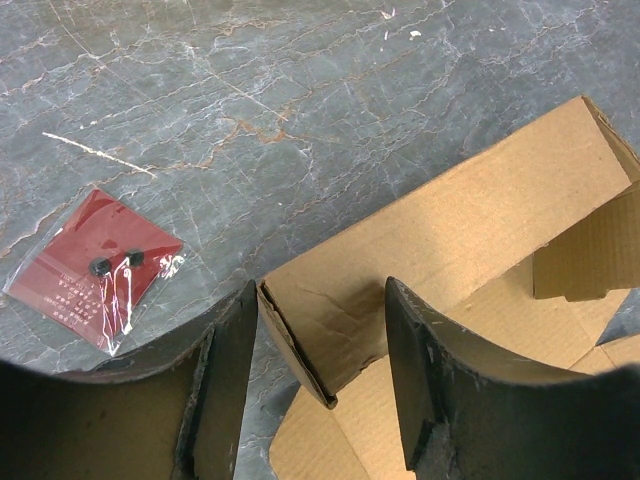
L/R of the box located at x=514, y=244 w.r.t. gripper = right
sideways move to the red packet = 0.125 metres left
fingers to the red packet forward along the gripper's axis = 0.042 metres
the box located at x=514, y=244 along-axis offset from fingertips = 0.023 metres
